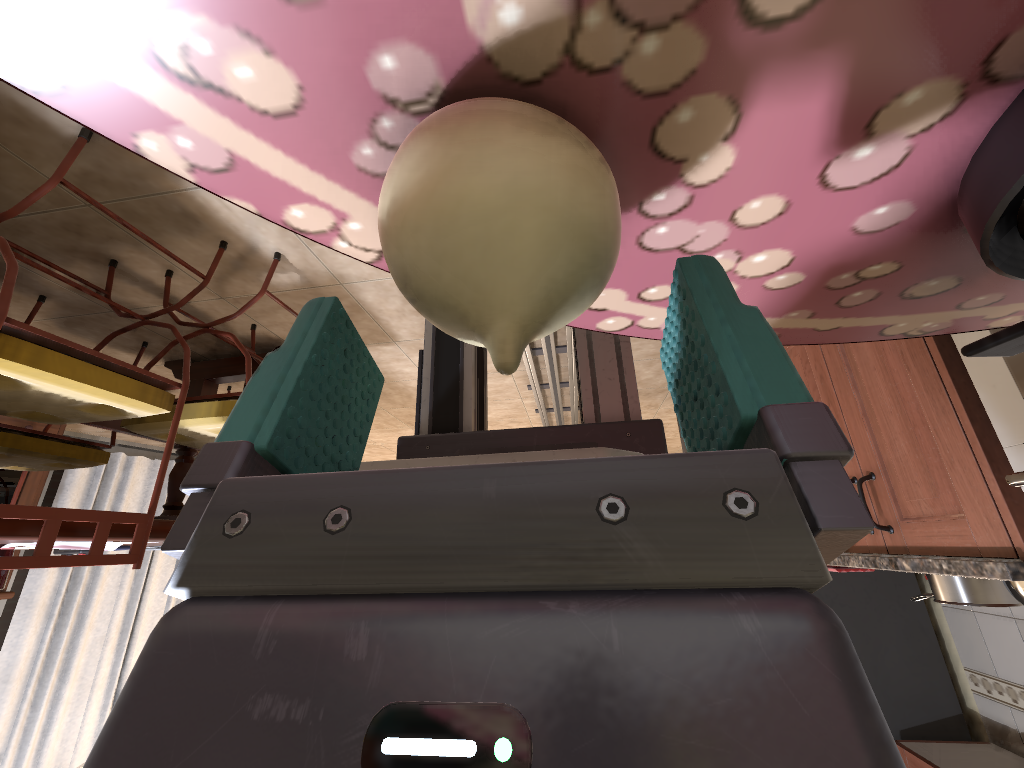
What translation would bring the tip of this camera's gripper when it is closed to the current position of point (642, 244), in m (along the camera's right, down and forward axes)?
(0.057, -0.042, 0.048)

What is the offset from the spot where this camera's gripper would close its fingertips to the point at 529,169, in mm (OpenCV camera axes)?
(5, -32, -33)

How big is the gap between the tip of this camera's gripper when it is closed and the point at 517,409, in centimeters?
257.0

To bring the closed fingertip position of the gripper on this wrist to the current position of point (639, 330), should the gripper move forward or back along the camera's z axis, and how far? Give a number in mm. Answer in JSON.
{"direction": "forward", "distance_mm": 121}

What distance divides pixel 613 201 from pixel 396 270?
0.062 metres

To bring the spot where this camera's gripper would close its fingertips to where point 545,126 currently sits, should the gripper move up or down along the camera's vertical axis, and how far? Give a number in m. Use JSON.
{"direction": "up", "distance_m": 0.045}

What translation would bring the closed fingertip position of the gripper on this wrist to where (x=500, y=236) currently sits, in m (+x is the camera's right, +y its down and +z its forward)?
(-0.002, -0.017, -0.031)

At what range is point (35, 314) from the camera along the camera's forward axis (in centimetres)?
136.4

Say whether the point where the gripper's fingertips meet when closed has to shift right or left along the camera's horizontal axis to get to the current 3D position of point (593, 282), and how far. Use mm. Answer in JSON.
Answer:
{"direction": "right", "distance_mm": 24}

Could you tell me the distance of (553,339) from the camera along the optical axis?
1.734m

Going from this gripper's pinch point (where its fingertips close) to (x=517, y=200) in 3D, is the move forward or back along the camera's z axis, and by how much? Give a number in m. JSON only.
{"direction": "back", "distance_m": 0.033}

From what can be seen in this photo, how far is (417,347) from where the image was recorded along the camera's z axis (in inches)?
71.73

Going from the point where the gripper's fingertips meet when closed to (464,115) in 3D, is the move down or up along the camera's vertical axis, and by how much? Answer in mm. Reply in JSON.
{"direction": "up", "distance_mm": 47}

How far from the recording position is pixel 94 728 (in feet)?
8.647

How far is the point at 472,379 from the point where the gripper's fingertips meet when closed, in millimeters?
513

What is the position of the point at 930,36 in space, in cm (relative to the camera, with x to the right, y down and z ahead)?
(10.7, -8.9, 10.7)

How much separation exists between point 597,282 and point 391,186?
61 millimetres

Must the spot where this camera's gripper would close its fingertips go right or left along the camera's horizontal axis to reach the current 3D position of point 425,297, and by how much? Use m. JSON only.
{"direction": "left", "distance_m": 0.023}

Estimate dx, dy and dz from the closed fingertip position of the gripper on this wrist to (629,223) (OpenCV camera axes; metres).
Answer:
(0.048, -0.046, 0.036)

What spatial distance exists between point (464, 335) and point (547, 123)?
2.27 inches
